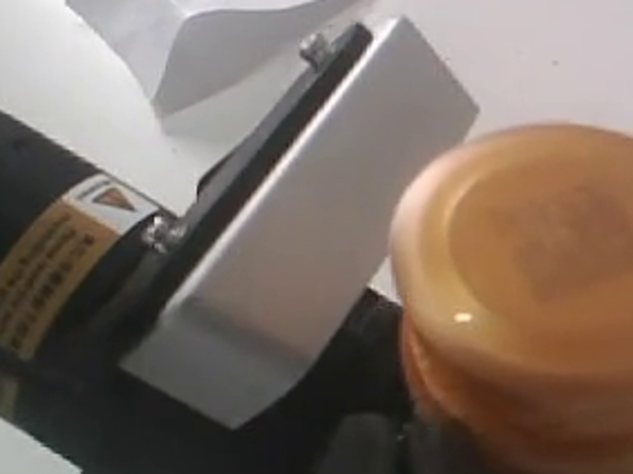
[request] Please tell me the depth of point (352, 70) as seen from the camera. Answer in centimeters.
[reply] 19.1 cm.
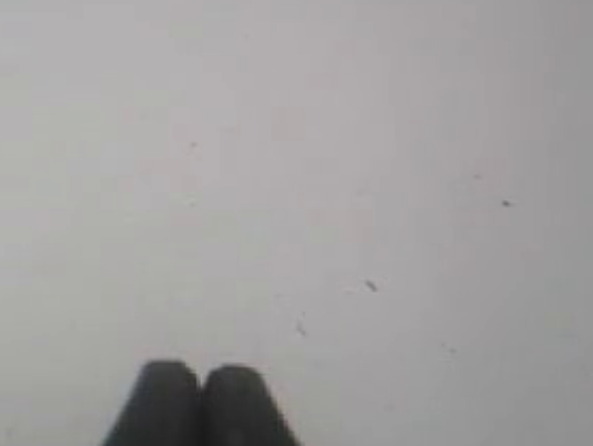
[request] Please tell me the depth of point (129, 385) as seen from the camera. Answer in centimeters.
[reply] 32.8 cm.
